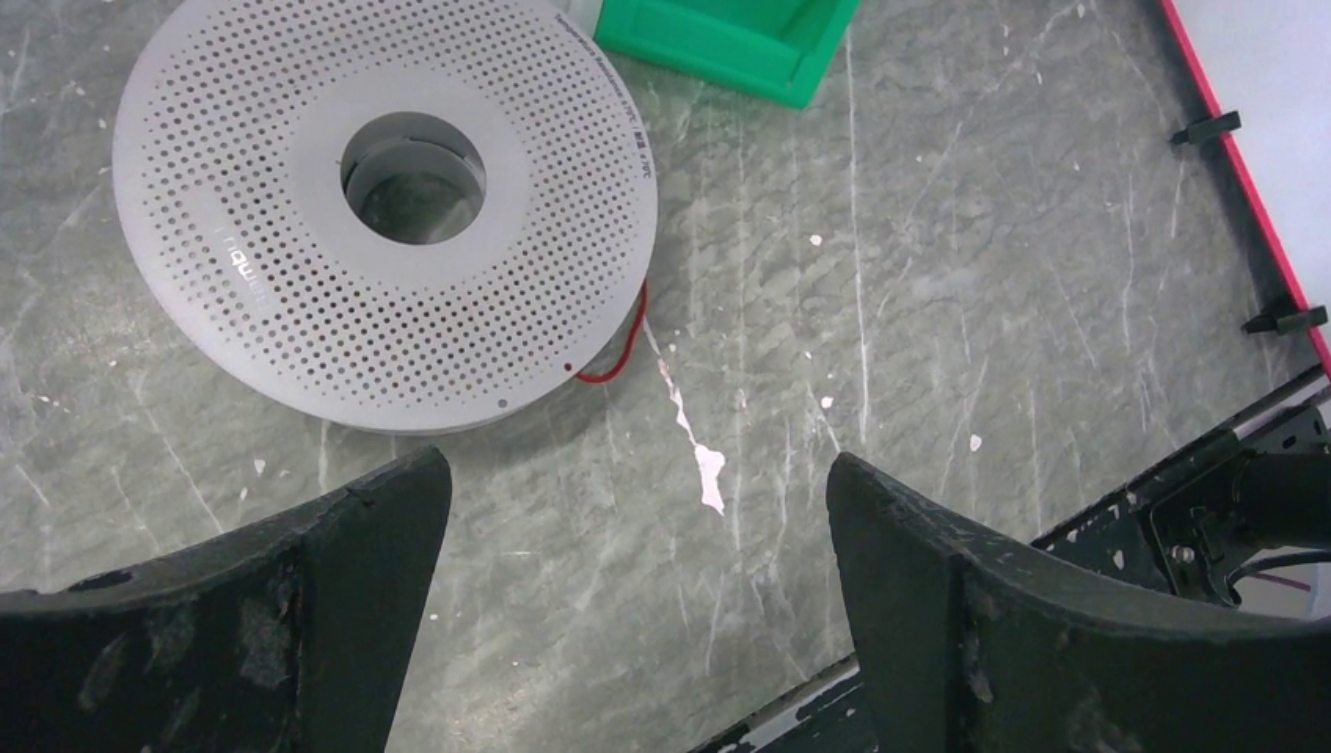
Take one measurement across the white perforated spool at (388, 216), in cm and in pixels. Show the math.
Physical size ~ 19.6 cm
Edge pixels: (121, 216), (655, 216)
Size in the image = 655 - 121 = 534 px
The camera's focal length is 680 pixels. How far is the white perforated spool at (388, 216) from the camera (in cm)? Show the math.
Distance = focal length * physical size / size in the image = 680 * 19.6 / 534 = 25.0 cm
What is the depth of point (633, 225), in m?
0.291
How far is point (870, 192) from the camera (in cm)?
41.3
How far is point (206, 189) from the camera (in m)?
0.242
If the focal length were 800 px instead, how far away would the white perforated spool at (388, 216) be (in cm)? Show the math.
Distance = focal length * physical size / size in the image = 800 * 19.6 / 534 = 29.4 cm
